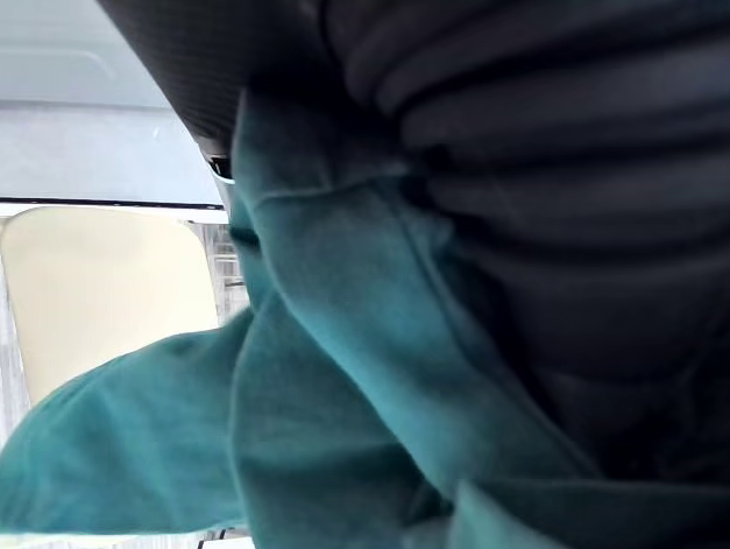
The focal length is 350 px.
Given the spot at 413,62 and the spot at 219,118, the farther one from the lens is the spot at 219,118.
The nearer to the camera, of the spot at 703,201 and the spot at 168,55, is the spot at 703,201.
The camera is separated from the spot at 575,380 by 0.067 metres.
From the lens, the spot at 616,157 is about 0.059 metres away.
